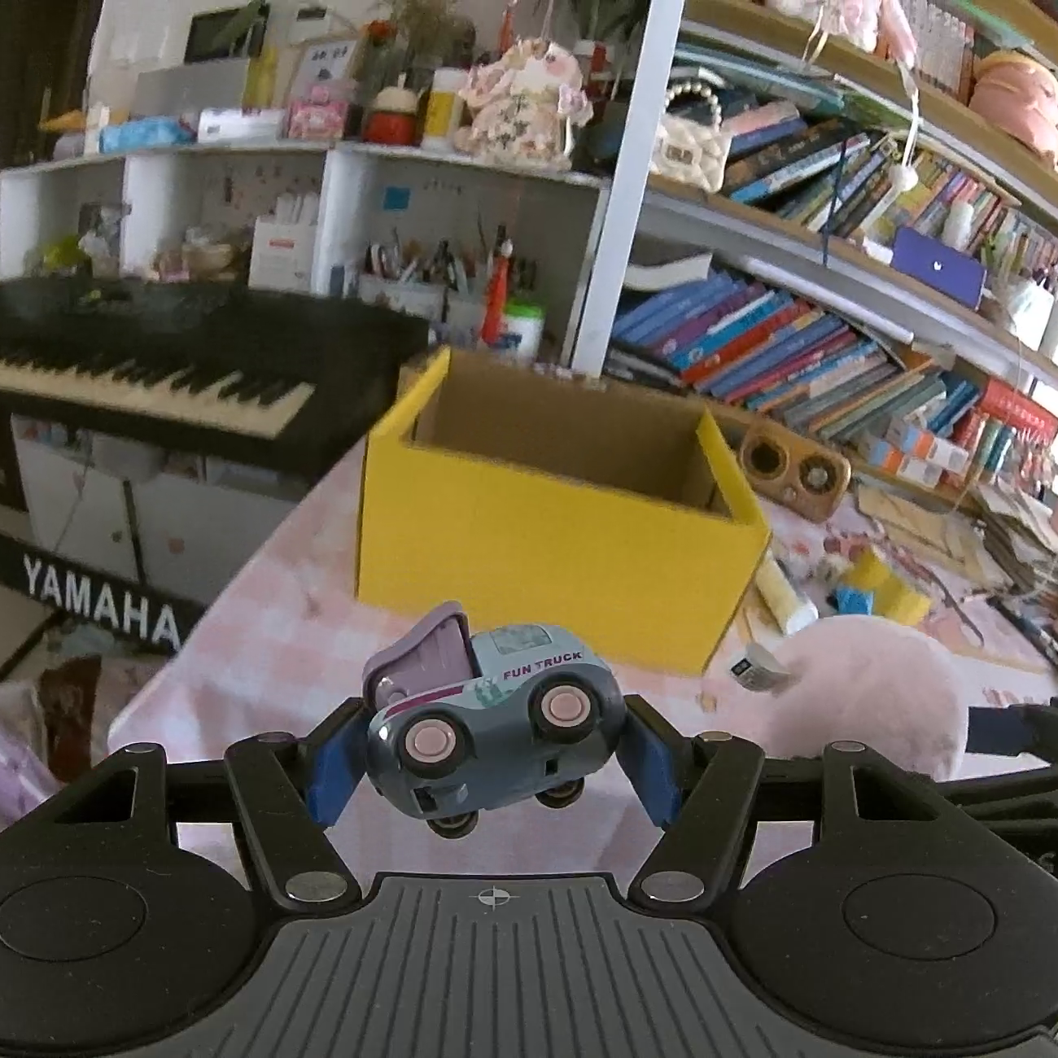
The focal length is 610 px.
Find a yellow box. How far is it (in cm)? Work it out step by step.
Pixel: (592, 509)
Opposite edges: (365, 467), (763, 553)
Apparent size = √((763 − 365)² + (553 − 467)²) = 407 px
Physical size ≈ 23.0 cm
Distance from the camera = focal length × physical size ÷ apparent size = 610 × 23.0 ÷ 407 = 34.5 cm
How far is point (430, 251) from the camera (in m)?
0.905
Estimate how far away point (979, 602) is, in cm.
57.1
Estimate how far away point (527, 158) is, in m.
0.603
